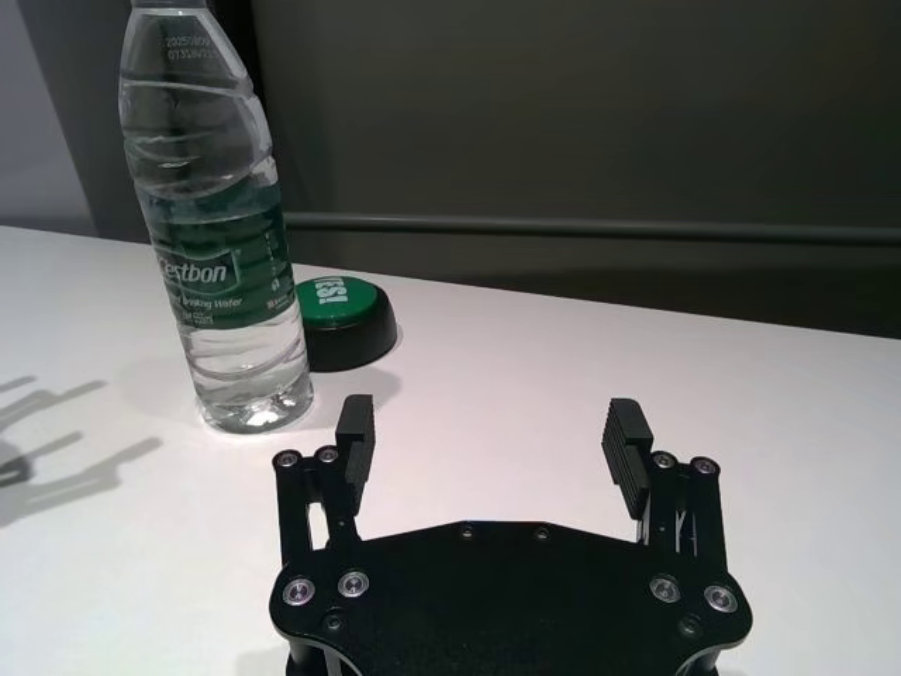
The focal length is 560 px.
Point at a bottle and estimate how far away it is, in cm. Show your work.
Location: (194, 130)
Endpoints: (148, 228), (279, 195)
Apparent span = sqrt((279 - 148)^2 + (228 - 195)^2) = 135 px
Actual span: about 5.7 cm
Distance = focal length * actual span / apparent span = 560 * 5.7 / 135 = 23.6 cm
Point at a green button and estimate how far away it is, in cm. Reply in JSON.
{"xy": [332, 302], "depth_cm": 35.3}
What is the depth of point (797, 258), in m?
0.87
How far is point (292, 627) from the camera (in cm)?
9.5
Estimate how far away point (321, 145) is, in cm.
87.5
